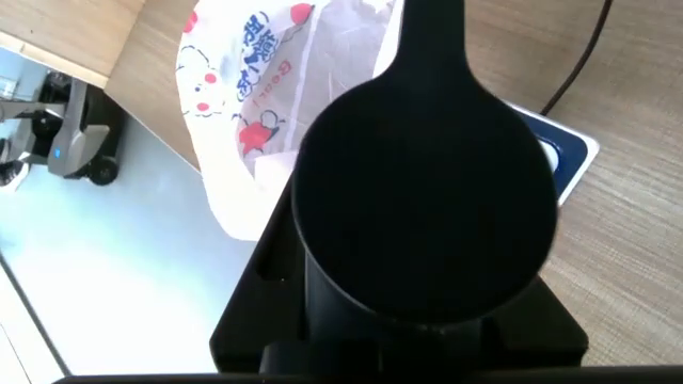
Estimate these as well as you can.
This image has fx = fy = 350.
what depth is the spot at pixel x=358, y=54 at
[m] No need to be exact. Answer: 0.36 m.
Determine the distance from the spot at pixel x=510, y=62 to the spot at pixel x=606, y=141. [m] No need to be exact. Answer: 0.10 m.
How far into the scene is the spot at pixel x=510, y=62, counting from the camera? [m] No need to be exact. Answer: 0.29 m.
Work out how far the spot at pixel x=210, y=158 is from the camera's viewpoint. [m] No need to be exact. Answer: 0.33 m.
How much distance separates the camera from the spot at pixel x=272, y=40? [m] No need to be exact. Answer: 0.41 m.
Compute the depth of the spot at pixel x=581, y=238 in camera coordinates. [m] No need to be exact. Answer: 0.26 m.
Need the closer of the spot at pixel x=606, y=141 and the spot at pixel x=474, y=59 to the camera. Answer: The spot at pixel x=606, y=141.
